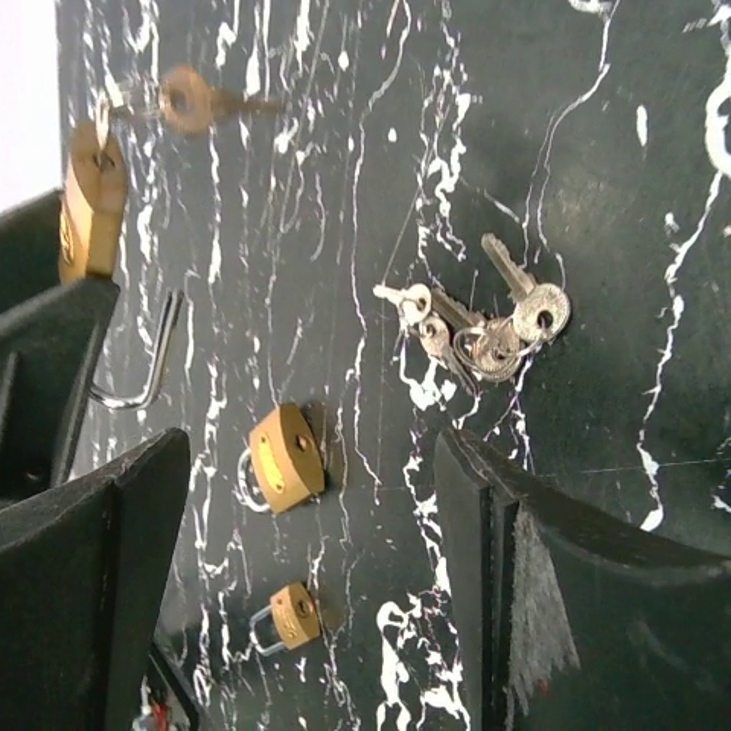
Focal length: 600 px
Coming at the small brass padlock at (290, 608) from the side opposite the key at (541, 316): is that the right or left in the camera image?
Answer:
Left.
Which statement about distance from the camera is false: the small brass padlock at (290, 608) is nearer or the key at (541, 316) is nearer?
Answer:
The small brass padlock is nearer.
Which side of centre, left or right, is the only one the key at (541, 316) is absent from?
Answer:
Left.
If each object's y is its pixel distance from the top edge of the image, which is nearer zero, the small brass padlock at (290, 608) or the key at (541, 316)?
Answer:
The key.
